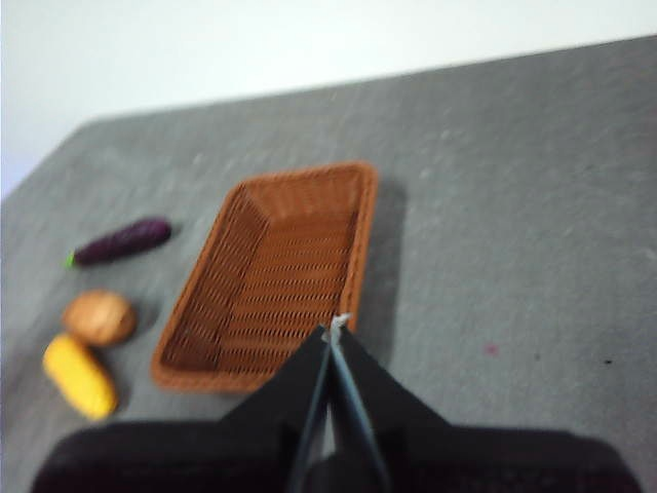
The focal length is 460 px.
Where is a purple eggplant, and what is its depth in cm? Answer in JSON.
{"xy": [147, 233], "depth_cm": 62.0}
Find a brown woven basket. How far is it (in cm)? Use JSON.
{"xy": [279, 267], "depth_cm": 53.9}
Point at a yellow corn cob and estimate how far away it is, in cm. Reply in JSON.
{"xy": [85, 385], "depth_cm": 47.6}
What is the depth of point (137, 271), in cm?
62.1
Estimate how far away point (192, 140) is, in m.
0.823
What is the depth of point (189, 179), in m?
0.735
